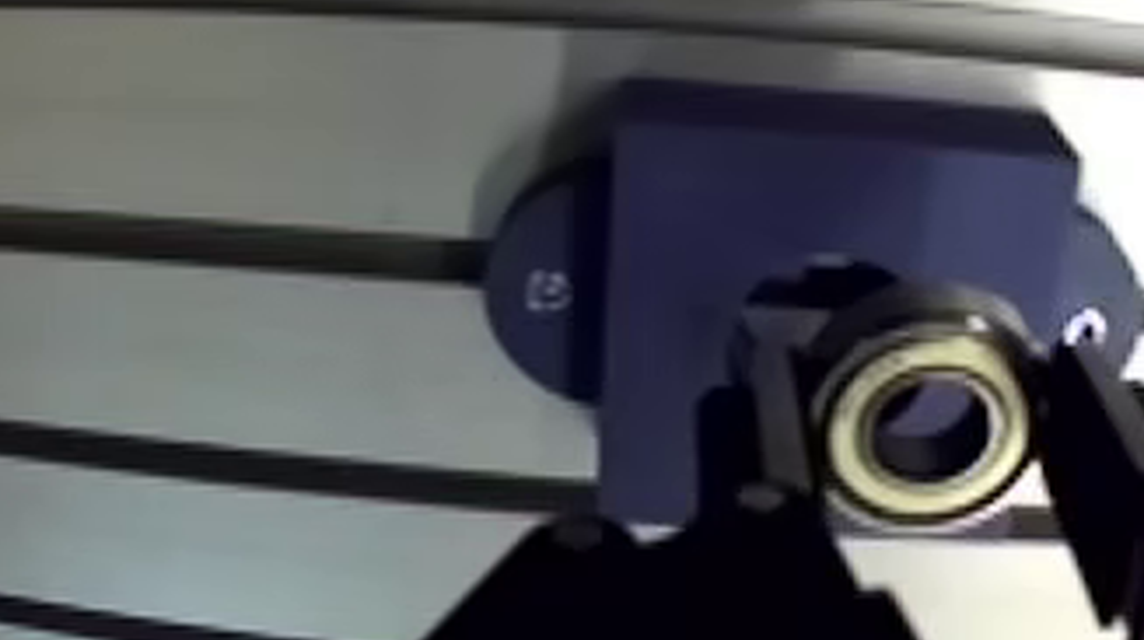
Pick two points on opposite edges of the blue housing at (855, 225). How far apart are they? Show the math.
Actual size: about 10.4 cm
Edge pixels: (508, 356), (1068, 145)
Size in the image = sqrt((1068 - 508)^2 + (356 - 145)^2) = 598 px
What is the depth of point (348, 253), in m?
0.250
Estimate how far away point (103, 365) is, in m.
0.255
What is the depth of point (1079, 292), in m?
0.234
